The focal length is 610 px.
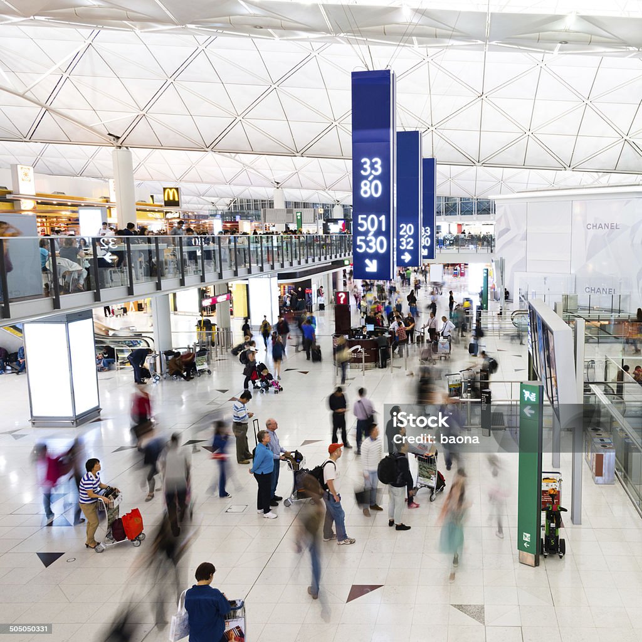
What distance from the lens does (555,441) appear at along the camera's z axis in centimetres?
1284

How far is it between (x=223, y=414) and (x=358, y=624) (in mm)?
10397

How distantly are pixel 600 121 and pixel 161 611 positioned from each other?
34777 millimetres

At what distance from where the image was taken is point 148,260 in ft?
55.3

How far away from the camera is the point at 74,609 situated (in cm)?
802

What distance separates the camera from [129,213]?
27.1m

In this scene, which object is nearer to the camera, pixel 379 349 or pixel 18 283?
pixel 18 283

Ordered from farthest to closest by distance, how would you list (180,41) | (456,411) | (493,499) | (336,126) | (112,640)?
(336,126) → (180,41) → (456,411) → (493,499) → (112,640)

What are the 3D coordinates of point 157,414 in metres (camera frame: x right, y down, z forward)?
(-4.69, 2.69, 17.53)

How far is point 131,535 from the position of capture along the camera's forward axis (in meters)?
9.82

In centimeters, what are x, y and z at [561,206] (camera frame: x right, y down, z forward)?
(1209, -576, 3073)

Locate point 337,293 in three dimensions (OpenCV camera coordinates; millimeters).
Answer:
(978, -1605, 35969)

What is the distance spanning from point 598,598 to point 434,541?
2481 mm

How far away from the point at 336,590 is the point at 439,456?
18.8 feet

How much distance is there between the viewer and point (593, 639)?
7.05 metres

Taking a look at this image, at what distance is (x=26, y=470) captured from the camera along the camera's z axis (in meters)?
13.5

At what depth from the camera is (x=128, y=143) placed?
130 feet

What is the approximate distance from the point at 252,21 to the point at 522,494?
58.0 ft

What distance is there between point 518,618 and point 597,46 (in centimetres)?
2023

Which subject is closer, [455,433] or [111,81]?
[455,433]

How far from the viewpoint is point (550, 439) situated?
14.3 metres

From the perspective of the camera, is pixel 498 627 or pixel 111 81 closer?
pixel 498 627

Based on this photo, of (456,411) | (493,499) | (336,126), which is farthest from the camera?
(336,126)
